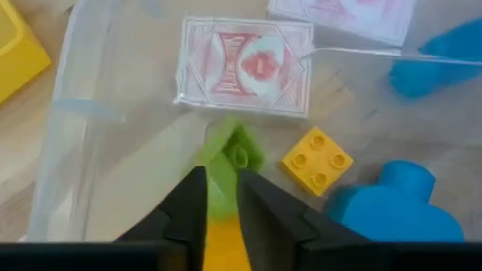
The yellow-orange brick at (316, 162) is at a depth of 18.9 cm.
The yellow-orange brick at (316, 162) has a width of 3.3 cm.
